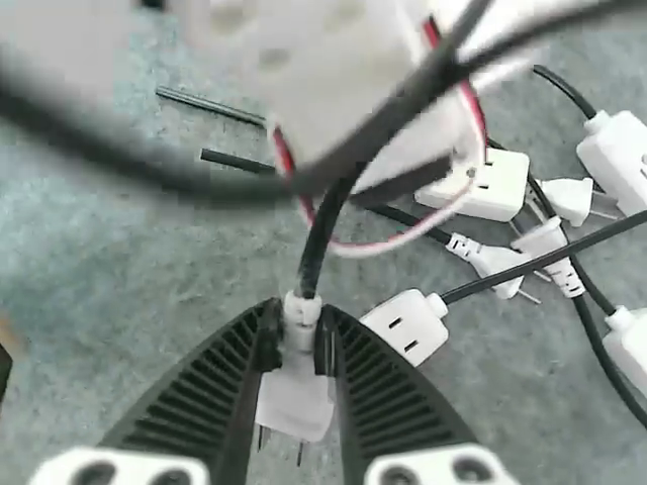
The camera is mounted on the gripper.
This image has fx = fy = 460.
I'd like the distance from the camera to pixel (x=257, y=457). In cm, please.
20.5 centimeters
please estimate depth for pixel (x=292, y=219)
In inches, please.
8.9 inches
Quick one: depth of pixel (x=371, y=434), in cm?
8.5 centimeters
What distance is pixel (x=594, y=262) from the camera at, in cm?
23.3 centimeters
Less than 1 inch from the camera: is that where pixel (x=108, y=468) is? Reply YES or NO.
NO
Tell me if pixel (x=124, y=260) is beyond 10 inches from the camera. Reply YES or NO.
NO
